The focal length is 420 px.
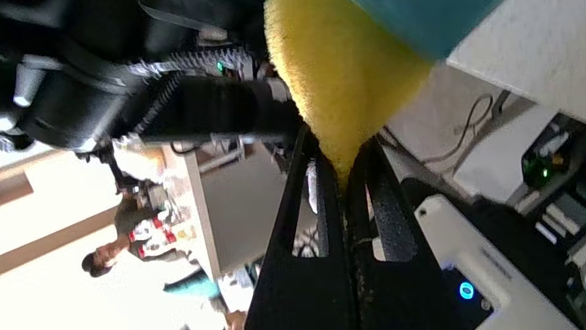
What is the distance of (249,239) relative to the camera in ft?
5.881

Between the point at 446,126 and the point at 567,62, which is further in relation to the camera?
the point at 446,126

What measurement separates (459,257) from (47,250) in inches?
145.56

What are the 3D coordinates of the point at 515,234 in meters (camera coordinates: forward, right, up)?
(0.504, 0.267, -0.083)

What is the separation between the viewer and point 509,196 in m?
1.111

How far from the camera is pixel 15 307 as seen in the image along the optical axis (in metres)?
3.311

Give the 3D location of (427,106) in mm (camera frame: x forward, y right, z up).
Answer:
(1499, 484, 211)

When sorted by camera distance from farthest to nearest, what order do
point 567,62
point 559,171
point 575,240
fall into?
1. point 559,171
2. point 575,240
3. point 567,62

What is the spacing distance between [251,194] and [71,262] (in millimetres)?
2269

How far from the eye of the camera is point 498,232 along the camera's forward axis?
477 mm

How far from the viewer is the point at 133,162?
1.570 metres

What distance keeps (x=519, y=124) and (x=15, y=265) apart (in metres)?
3.631

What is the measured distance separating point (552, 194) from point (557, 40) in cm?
73.3

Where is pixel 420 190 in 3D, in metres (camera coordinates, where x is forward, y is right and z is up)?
(0.483, 0.147, -0.028)

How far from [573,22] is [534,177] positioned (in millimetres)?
873

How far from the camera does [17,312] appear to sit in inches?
131.02

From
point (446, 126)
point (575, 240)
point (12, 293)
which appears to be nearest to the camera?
point (575, 240)

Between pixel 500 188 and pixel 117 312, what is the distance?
361.0 cm

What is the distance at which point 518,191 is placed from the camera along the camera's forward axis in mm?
1083

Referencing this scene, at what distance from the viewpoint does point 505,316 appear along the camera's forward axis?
362 millimetres

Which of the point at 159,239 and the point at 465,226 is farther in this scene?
the point at 159,239

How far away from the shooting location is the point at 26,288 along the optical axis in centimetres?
331.9

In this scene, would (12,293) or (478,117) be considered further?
(12,293)
